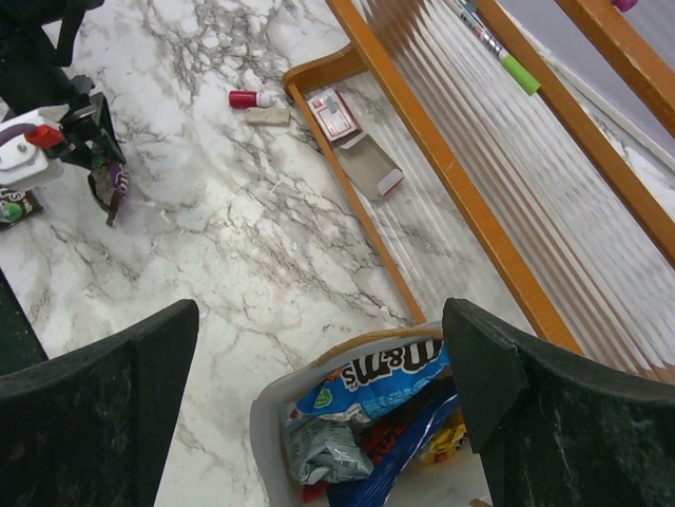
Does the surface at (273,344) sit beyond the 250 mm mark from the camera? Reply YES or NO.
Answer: YES
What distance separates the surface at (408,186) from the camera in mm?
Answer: 499 mm
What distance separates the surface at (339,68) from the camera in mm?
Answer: 526 mm
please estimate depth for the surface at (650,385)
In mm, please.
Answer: 72 mm
